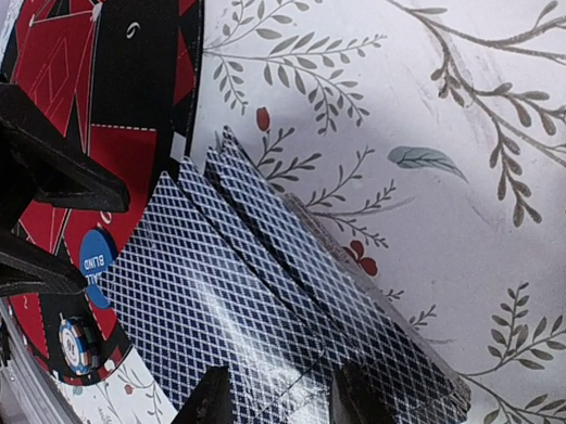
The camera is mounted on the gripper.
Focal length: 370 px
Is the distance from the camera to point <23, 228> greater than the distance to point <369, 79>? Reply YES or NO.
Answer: YES
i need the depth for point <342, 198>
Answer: about 4.7 inches
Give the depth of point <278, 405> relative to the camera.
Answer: about 4.2 inches
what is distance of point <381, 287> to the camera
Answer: about 4.4 inches
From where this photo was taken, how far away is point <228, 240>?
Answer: about 4.9 inches
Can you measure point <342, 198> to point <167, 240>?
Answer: about 2.6 inches
